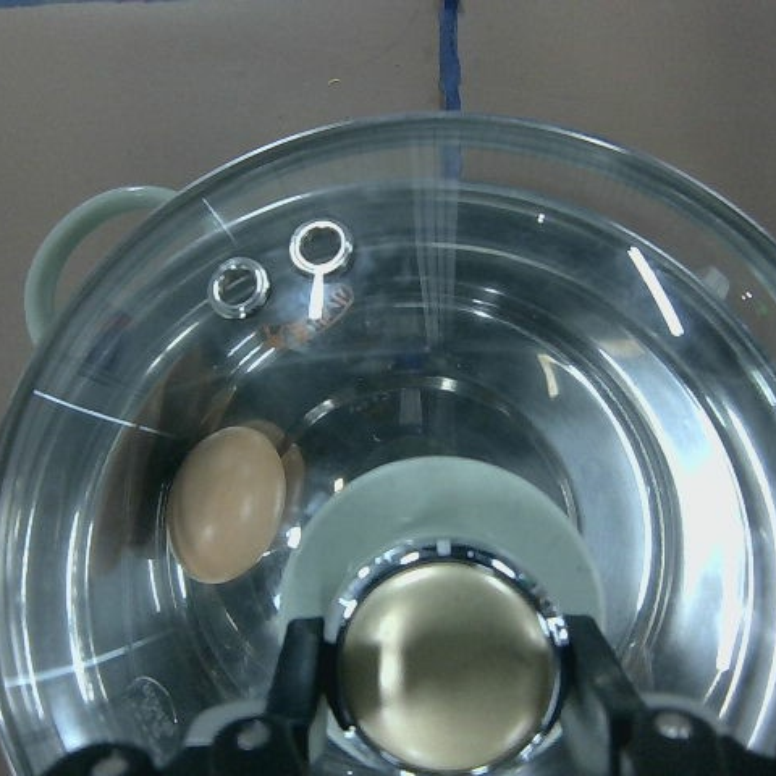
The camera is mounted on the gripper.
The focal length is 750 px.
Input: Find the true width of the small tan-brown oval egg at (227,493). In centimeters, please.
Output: Something like 3.9 centimeters.
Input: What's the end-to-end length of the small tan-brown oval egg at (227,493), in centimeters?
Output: Approximately 5.6 centimeters.
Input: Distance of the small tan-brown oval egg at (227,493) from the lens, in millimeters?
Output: 267 millimeters from the camera.
